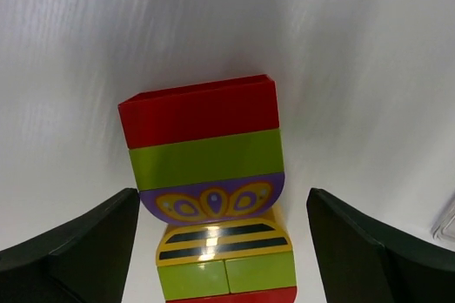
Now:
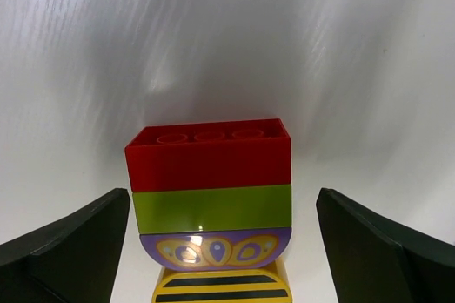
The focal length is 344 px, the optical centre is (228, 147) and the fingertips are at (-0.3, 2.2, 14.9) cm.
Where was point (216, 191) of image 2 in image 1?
[208, 141]
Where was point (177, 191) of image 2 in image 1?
[170, 144]
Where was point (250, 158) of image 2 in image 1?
[237, 105]
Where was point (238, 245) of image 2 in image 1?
[234, 194]
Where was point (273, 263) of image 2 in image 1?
[270, 210]
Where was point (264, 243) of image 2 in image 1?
[259, 190]
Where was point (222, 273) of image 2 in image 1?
[221, 225]
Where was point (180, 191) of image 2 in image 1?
[174, 144]
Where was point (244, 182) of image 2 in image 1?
[234, 130]
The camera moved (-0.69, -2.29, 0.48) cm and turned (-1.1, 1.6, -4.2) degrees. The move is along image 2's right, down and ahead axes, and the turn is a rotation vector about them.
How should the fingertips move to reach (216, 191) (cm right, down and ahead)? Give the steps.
Same point in image 1: (208, 141)
Lens distortion: small
Without the rotation = (208, 141) rotated by (1.1, -1.6, 4.2) degrees = (199, 133)
Disparity in y = 133 − 191 = -58 px
Pixels from centre = 133 − 147 = -14 px
Depth = (focal length × move down − pixels from centre × move ahead) / disparity = (344 × (-2.29) − (-14) × 0.48) / (-58) = (-787.76 − (-6.72)) / (-58) = -781.04 / (-58) = 13.5 cm
Right of the camera = (x − centre x) × depth / focal length = (216 − 228) × 13.5 / 344 = -0.5 cm
Down from the camera = (y − centre y) × depth / focal length = (191 − 147) × 13.5 / 344 = 1.7 cm
Offset = (right, down, depth) − fingertips = (-0.5, 1.7, 13.5) − (-0.3, 2.2, 14.9) = (-0.2, -0.5, -1.4) cm
Would the fingertips close on that exact spot? maybe
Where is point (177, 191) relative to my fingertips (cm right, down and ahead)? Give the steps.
Same point in image 1: (170, 144)
Lens distortion: small
Without the rotation = (170, 144) rotated by (1.1, -1.6, 4.2) degrees = (161, 133)
Disparity in y = 133 − 191 = -58 px
Pixels from centre = 133 − 147 = -14 px
Depth = (focal length × move down − pixels from centre × move ahead) / disparity = (344 × (-2.29) − (-14) × 0.48) / (-58) = (-787.76 − (-6.72)) / (-58) = -781.04 / (-58) = 13.5 cm
Right of the camera = (x − centre x) × depth / focal length = (177 − 228) × 13.5 / 344 = -2.0 cm
Down from the camera = (y − centre y) × depth / focal length = (191 − 147) × 13.5 / 344 = 1.7 cm
Offset = (right, down, depth) − fingertips = (-2.0, 1.7, 13.5) − (-0.3, 2.2, 14.9) = (-1.7, -0.5, -1.4) cm
Would the fingertips close on that exact spot? maybe
